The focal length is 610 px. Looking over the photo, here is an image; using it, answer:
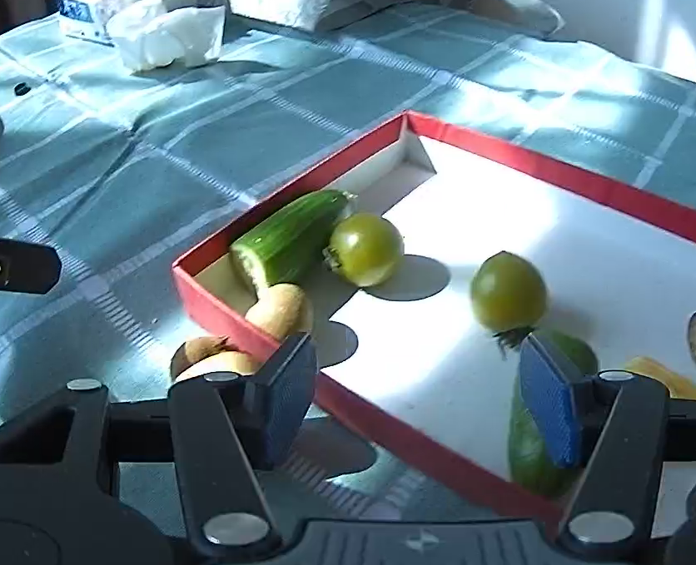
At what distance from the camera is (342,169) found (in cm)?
34.4

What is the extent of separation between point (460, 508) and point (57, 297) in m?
0.214

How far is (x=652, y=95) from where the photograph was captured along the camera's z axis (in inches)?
18.31

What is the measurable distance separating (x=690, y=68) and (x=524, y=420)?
0.609 m

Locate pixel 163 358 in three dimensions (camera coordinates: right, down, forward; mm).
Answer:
(-84, 36, 276)

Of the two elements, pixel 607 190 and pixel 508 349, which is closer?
pixel 508 349

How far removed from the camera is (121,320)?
0.953 feet

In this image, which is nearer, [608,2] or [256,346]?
[256,346]

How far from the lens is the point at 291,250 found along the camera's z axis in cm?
28.4

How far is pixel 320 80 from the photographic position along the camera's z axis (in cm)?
47.6

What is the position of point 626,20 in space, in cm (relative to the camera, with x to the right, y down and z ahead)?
(33.1, -30.9, 64.3)

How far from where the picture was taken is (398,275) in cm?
30.9

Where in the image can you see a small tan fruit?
(280, 309)

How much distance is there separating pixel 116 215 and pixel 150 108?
13.3 centimetres

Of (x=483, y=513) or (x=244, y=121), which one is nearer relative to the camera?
(x=483, y=513)

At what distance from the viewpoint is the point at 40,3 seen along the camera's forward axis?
97.5 cm

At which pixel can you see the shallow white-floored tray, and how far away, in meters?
(648,254), 0.308 meters

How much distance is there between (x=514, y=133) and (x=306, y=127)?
147 mm

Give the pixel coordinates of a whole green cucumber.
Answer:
[530,443]

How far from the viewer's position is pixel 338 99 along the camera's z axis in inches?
17.94
